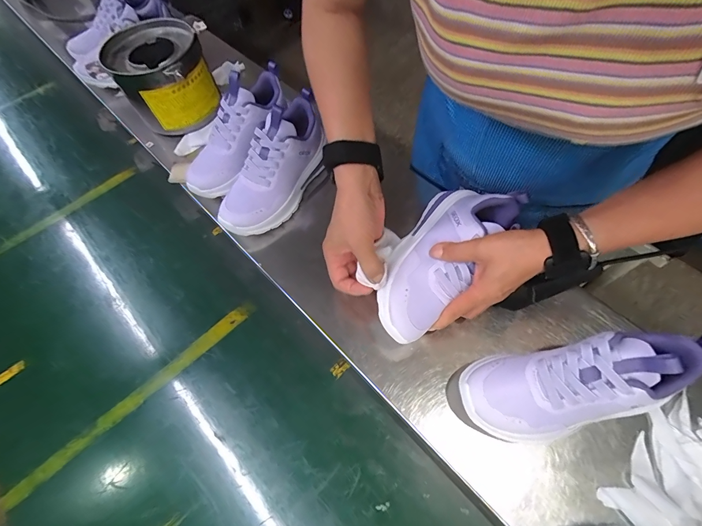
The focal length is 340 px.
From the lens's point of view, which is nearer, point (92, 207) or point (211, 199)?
point (211, 199)

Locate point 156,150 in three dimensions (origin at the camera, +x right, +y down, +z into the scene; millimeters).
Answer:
(-327, -190, 566)

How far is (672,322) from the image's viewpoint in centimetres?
109.4

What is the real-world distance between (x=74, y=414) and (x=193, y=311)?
0.568ft

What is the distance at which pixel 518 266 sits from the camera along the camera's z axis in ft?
1.041

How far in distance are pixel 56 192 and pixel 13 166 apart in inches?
6.62

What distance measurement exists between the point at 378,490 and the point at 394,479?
0.020 m

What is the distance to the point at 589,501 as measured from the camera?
31.8 centimetres

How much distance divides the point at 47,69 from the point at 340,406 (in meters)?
0.927

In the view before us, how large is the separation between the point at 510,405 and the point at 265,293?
0.317 metres

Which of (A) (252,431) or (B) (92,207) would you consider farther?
(B) (92,207)

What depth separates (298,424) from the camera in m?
0.382

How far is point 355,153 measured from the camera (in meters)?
0.350

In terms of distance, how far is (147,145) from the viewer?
0.568 meters

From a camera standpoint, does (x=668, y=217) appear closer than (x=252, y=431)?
Yes

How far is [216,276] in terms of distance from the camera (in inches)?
18.91

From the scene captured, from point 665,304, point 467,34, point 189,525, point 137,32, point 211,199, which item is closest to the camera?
point 467,34

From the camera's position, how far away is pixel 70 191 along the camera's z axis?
0.576 metres

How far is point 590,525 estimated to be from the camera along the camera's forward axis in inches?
12.28

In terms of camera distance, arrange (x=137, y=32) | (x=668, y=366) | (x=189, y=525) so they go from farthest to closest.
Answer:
(x=137, y=32) → (x=189, y=525) → (x=668, y=366)

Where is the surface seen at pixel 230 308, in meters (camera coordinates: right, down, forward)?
(-0.163, 0.061, 0.455)

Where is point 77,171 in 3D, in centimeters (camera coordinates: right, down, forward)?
(-47.9, -16.1, 59.1)

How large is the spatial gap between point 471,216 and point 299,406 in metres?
0.289
